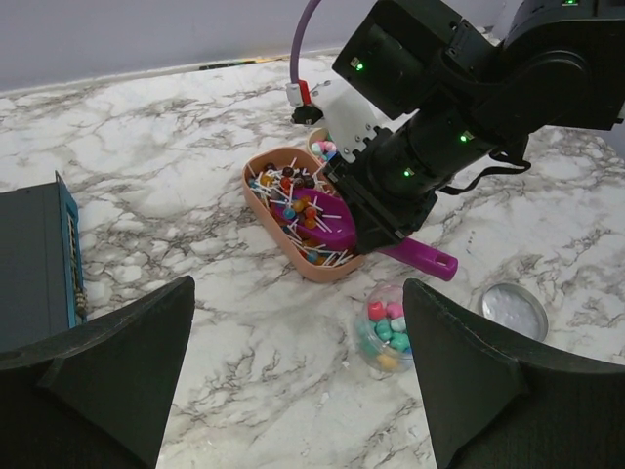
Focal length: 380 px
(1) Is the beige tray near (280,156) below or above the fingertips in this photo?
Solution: above
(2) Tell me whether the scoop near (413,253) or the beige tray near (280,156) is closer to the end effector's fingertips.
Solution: scoop
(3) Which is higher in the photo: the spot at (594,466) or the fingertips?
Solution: the fingertips
